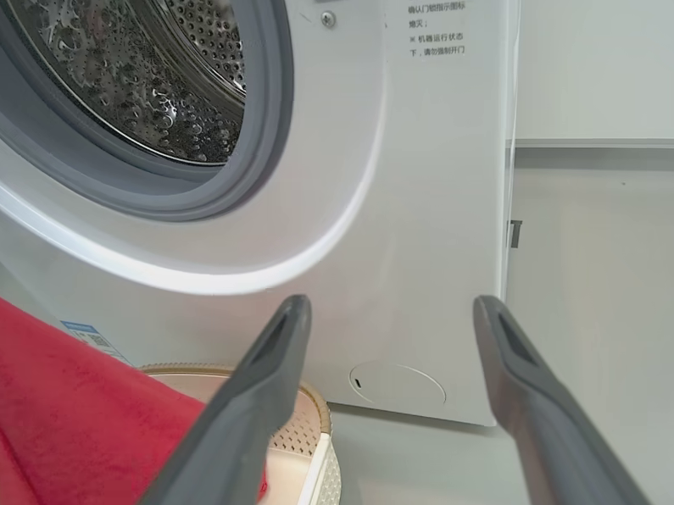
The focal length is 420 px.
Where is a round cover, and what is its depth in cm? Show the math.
Position in the image: (397, 385)
Opposite edges: (351, 382), (445, 394)
Apparent size = sqrt((445 - 351)^2 + (394 - 382)^2) = 95 px
Physical size ≈ 10.5 cm
Distance from the camera = focal length * physical size / apparent size = 420 * 10.5 / 95 = 46.4 cm
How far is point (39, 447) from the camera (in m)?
0.255
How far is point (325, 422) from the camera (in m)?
0.371
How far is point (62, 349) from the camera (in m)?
0.249
